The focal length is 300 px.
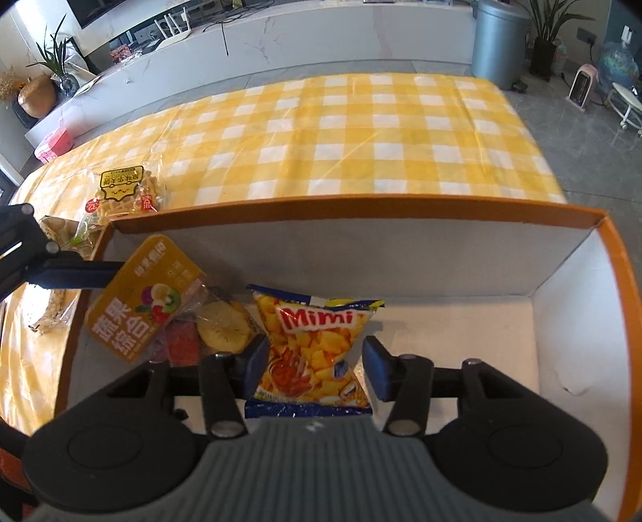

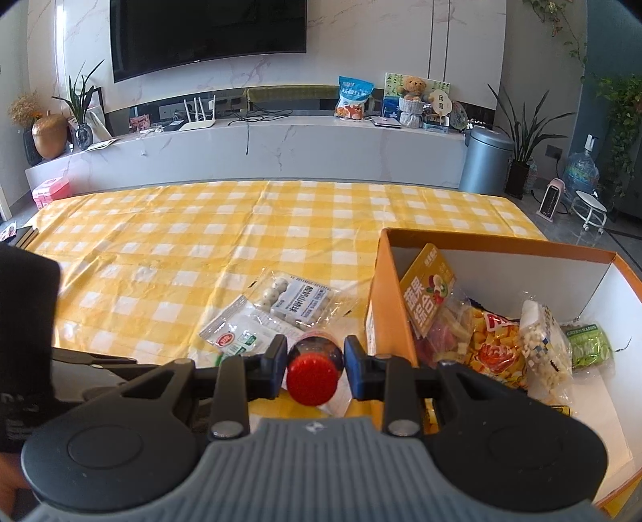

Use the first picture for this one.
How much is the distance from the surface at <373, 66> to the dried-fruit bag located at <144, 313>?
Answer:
Around 141.2 centimeters.
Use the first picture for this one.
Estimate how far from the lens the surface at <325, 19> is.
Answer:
Around 97.9 centimeters.
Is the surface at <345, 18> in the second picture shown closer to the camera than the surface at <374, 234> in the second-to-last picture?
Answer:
Nope.
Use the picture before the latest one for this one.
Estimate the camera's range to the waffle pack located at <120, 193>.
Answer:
Around 28.1 centimeters.
